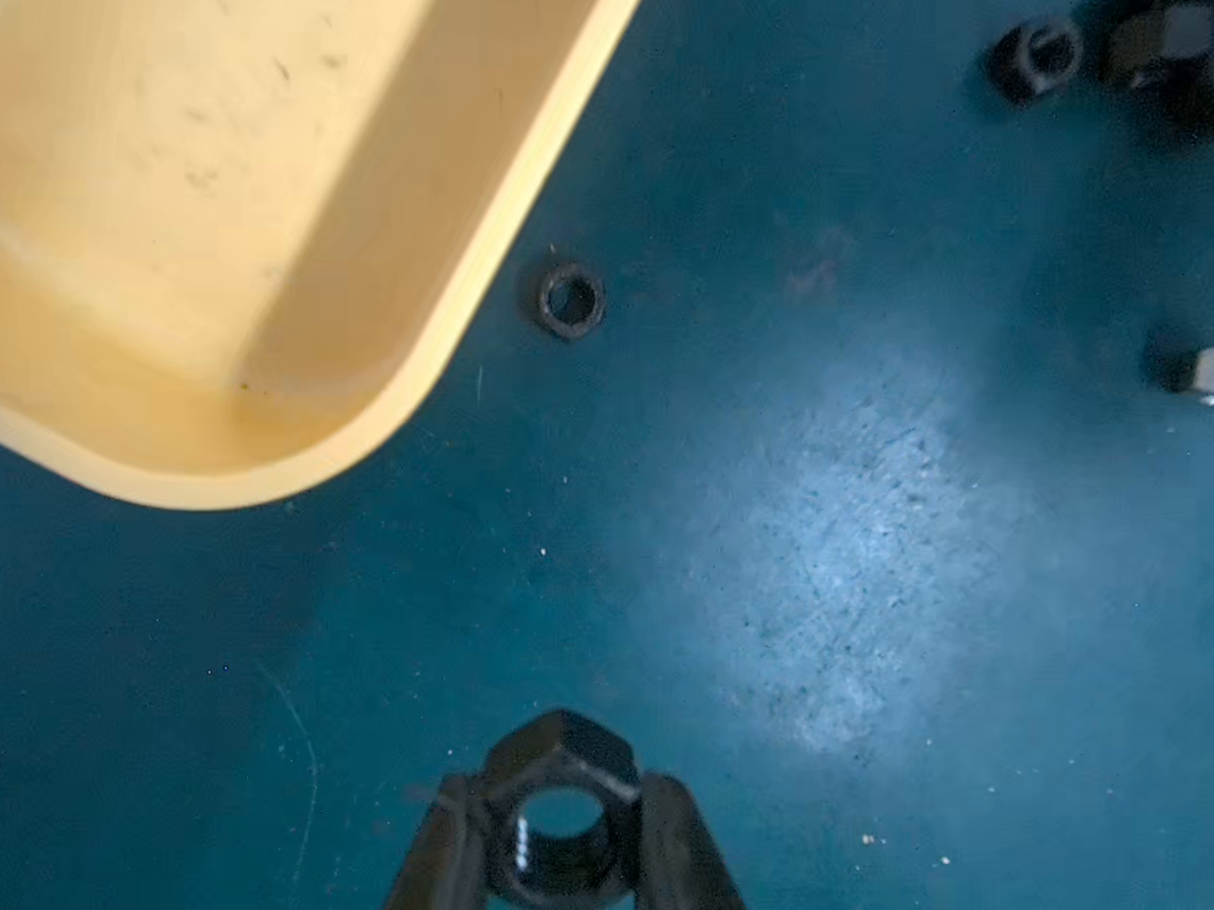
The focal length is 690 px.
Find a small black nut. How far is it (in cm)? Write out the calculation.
Position in the image: (1164, 37)
Edges: (1149, 9), (1167, 80)
Size in the image = sqrt((1167 - 1149)^2 + (80 - 9)^2) = 73 px
Physical size: about 1.8 cm
Depth = focal length * physical size / size in the image = 690 * 1.8 / 73 = 17.0 cm
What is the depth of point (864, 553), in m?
0.19
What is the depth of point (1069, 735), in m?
0.20
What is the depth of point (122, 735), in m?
0.18
